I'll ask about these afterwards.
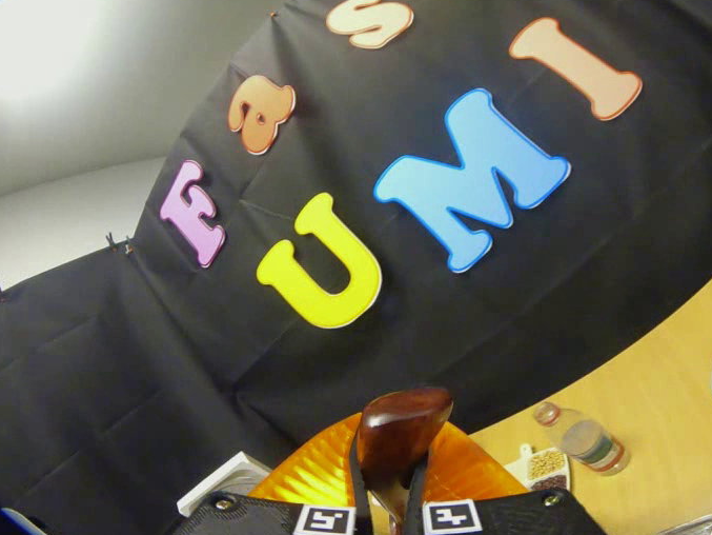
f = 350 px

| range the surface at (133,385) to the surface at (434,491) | 1.44 meters |
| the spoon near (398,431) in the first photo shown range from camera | 0.09 meters |
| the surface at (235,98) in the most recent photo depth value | 0.86 meters |
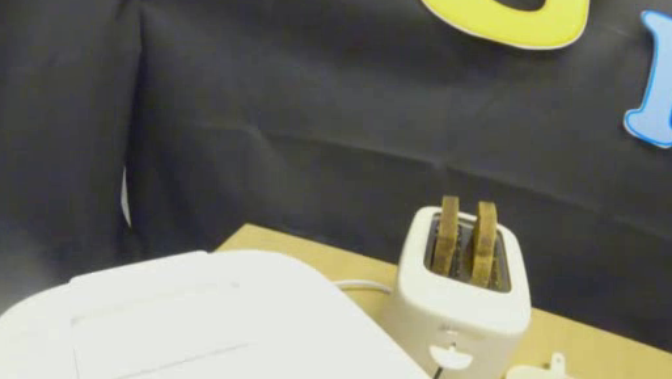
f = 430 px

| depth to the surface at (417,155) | 0.77 meters |
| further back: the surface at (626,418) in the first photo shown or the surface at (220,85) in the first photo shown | the surface at (220,85) in the first photo shown |
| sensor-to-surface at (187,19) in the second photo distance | 0.77 meters |
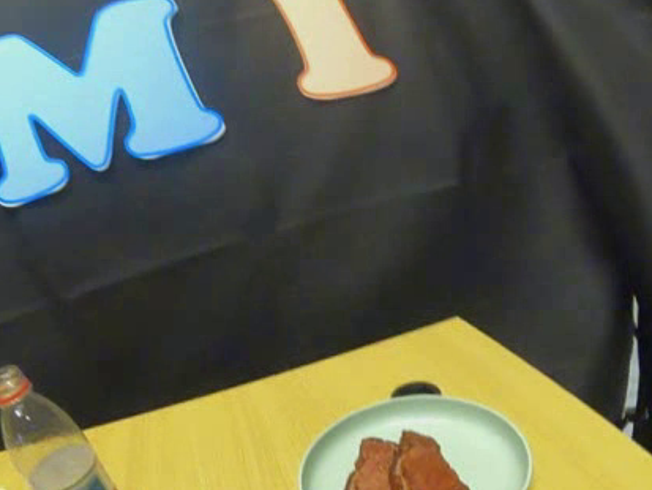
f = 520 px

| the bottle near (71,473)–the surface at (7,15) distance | 0.72 meters |
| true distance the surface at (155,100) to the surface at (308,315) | 0.42 meters |
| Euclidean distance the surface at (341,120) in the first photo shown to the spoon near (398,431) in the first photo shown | 0.79 meters |
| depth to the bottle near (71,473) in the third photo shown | 0.29 meters |
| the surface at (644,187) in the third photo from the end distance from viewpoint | 0.47 meters |
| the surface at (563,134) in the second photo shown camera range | 0.69 meters |
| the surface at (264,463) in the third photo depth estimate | 0.45 meters |
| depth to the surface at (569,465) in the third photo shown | 0.37 meters |
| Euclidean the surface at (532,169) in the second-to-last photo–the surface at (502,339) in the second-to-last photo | 0.47 meters |
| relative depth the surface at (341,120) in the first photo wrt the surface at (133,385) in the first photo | -0.34 meters |
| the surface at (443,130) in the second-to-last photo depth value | 0.75 meters |
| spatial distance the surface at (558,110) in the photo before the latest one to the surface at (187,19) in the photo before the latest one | 0.73 meters |
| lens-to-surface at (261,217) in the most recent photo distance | 0.72 meters |
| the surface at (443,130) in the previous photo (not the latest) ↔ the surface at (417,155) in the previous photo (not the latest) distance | 0.07 meters |
